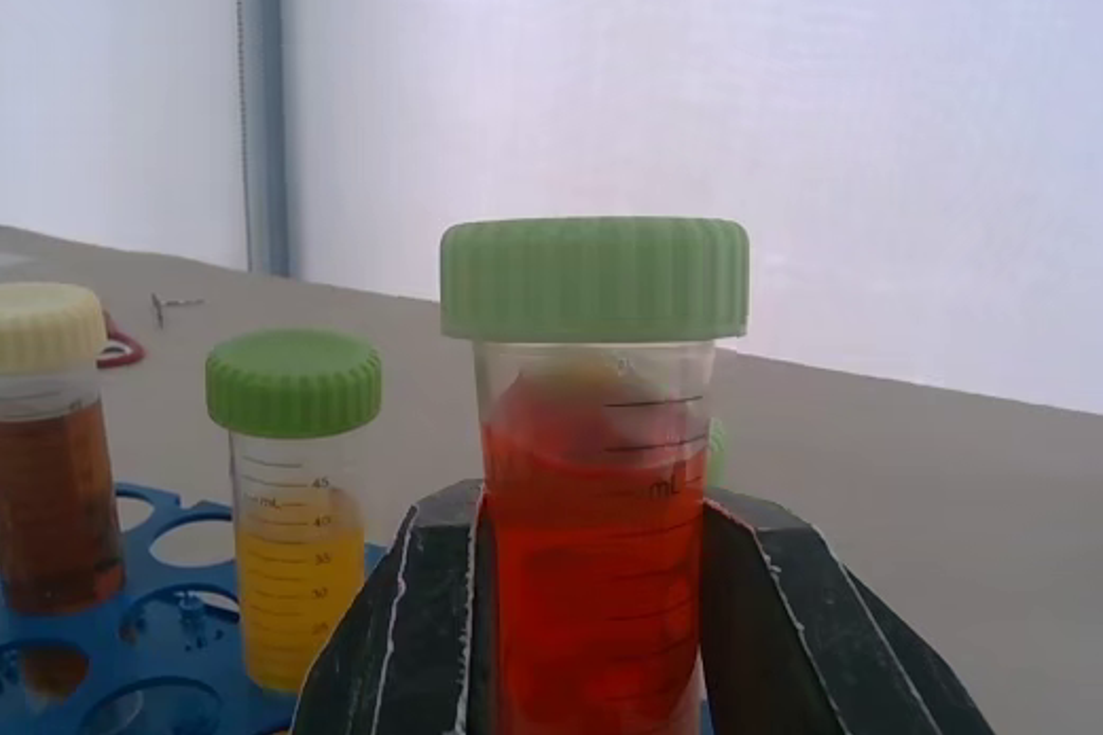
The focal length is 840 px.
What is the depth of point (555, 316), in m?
0.079
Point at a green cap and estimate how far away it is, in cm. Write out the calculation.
Pixel: (587, 278)
Opposite edges: (441, 280), (748, 280)
Apparent size = 748 - 441 = 307 px
Real size: about 3.1 cm
Distance from the camera = focal length * real size / apparent size = 840 * 3.1 / 307 = 8.5 cm
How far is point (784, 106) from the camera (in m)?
0.756
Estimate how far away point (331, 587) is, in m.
0.162
